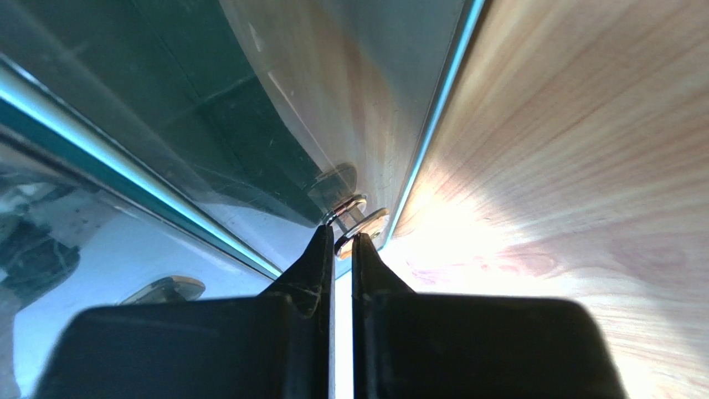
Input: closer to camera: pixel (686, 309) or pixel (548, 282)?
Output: Pixel (686, 309)
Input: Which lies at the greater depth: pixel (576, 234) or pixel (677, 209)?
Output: Pixel (576, 234)
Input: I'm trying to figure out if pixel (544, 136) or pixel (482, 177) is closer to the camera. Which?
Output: Pixel (544, 136)
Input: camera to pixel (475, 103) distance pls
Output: 4.2 inches
